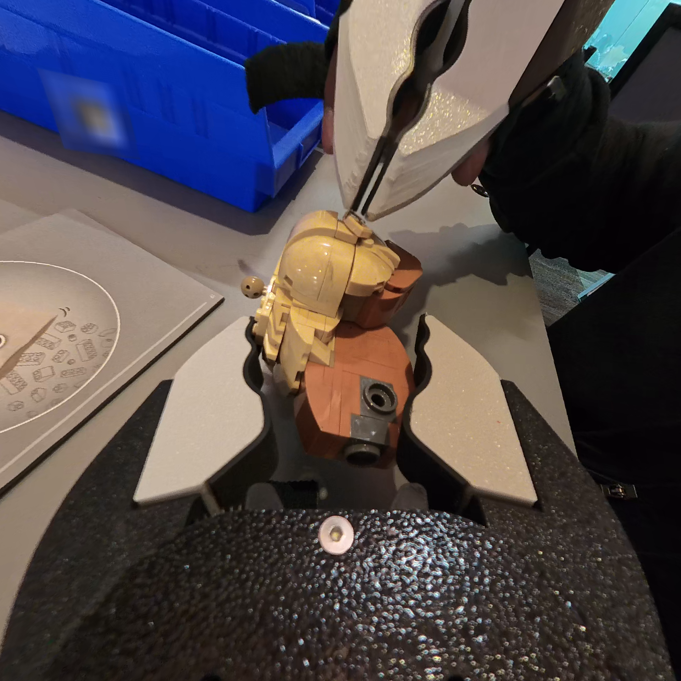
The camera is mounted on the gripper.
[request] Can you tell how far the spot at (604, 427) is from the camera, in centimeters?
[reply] Looks like 21.6 cm.
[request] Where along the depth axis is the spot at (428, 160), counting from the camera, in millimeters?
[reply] 93 mm.
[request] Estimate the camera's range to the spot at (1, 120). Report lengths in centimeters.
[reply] About 23.2 cm from the camera.
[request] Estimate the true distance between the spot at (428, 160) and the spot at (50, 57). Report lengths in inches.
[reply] approx 10.9 in
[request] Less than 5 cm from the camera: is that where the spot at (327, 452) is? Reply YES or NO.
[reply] NO
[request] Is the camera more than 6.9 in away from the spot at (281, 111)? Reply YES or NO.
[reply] YES
